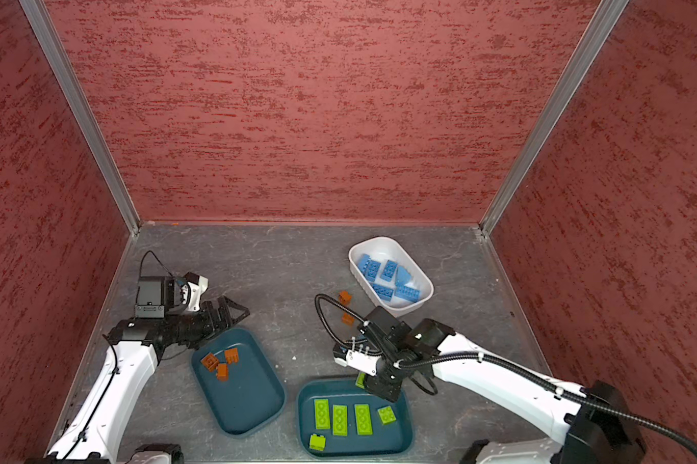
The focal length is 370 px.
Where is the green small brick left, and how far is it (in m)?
(316, 442), 0.783 m
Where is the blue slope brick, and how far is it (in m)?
(402, 276), 1.098 m
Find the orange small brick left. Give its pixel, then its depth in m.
(211, 362), 0.904 m
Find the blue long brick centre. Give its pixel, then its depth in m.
(387, 272), 1.098 m
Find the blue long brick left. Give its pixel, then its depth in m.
(369, 267), 1.106 m
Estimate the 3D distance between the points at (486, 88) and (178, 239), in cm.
98.2
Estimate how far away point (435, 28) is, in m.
0.823
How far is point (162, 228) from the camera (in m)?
1.240
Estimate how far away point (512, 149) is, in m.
1.069
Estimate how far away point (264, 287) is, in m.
1.090
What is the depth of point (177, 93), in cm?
93.7
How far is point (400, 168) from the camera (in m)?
1.107
